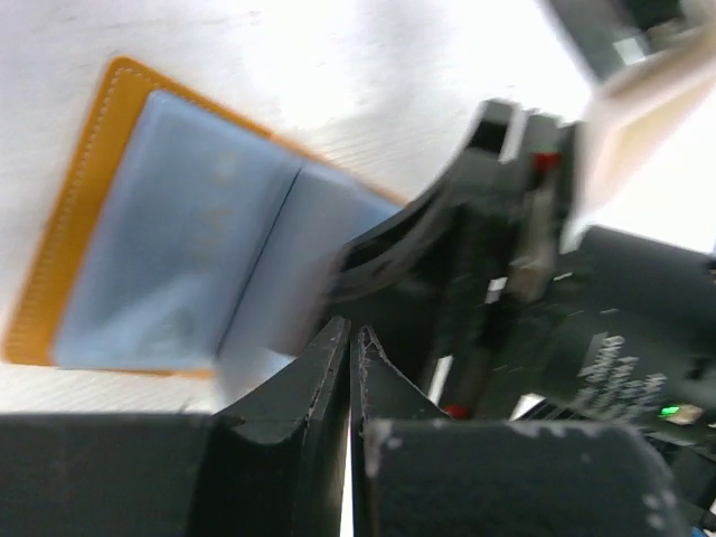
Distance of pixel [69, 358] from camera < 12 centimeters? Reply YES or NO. NO.
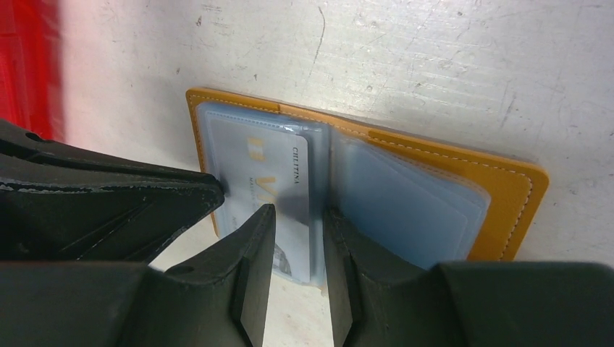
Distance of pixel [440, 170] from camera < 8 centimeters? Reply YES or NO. NO.
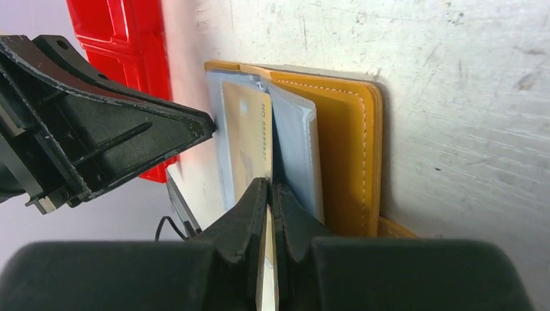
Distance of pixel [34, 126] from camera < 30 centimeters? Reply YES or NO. YES.
